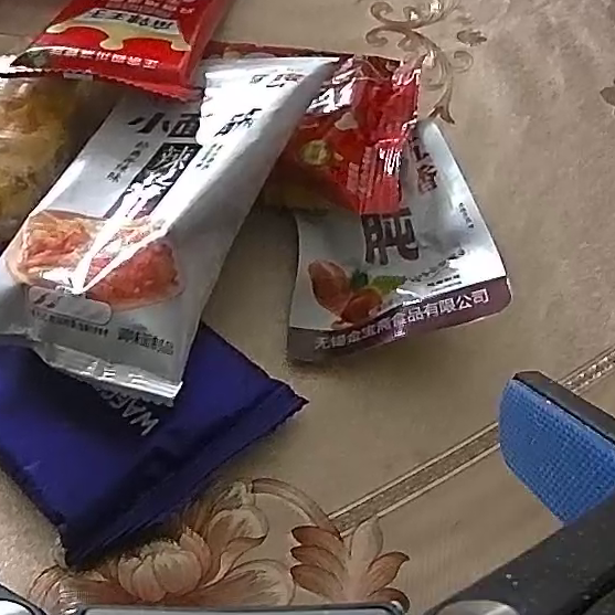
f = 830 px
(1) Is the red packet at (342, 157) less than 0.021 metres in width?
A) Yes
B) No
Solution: B
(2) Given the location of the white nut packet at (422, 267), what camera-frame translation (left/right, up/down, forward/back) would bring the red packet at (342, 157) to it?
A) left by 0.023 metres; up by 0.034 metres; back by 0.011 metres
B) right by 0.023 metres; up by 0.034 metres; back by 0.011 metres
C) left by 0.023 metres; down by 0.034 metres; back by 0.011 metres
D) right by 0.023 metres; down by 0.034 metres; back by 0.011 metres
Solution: D
